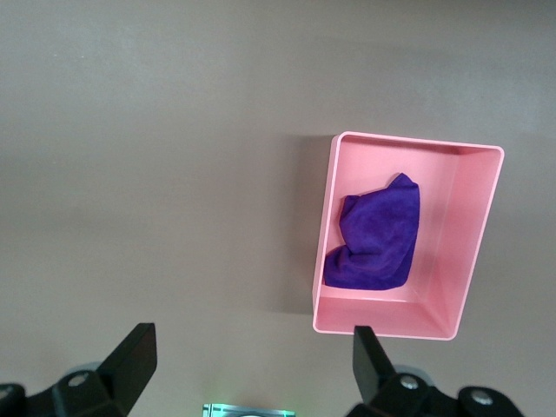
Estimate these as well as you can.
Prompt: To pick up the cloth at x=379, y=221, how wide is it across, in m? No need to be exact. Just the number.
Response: 0.14

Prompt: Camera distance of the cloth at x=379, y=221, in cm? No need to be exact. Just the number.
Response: 57

